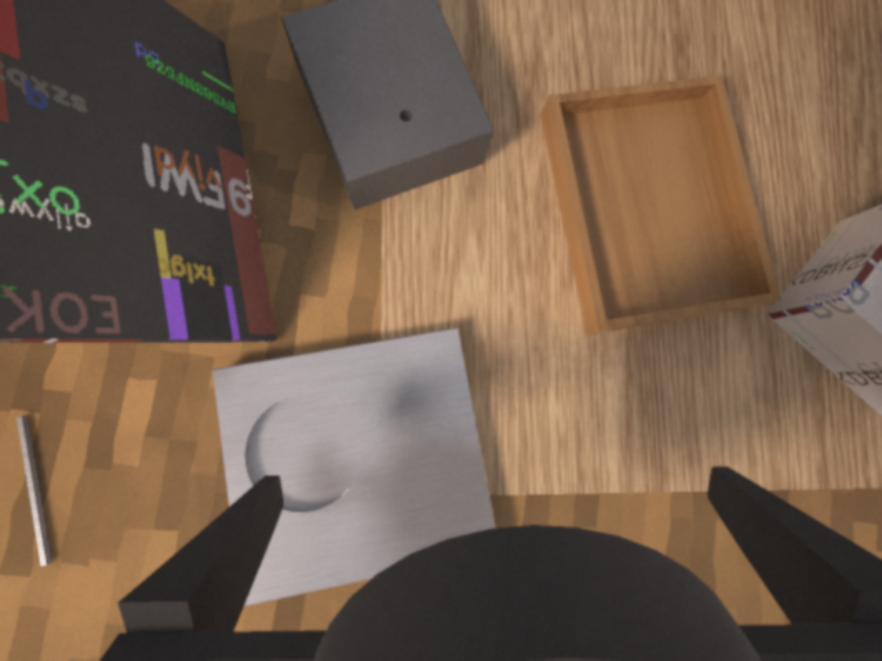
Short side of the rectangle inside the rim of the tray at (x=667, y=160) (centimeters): 6.3
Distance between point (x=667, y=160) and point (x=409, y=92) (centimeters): 10.4
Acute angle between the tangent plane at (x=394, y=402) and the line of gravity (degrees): 90
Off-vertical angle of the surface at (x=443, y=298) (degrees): 90
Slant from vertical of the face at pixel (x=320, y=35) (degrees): 90
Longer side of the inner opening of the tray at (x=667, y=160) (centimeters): 8.3
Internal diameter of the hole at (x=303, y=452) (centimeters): 3.8
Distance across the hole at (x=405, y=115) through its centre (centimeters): 0.4
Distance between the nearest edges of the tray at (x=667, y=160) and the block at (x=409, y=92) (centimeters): 2.6
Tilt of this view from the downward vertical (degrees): 9
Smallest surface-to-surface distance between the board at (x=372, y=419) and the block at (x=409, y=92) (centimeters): 5.1
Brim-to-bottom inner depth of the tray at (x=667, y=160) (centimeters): 0.9
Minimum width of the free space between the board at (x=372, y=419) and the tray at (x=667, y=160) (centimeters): 4.8
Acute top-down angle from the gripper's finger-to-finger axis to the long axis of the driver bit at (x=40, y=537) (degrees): 76
